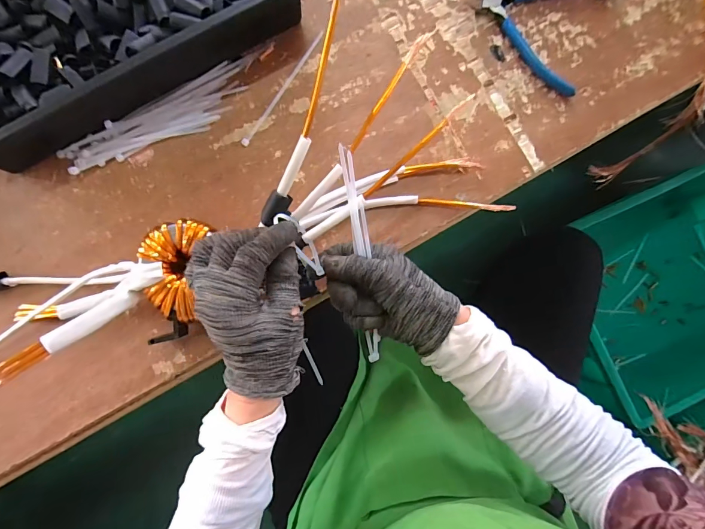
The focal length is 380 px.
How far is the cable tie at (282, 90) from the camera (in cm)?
39.7
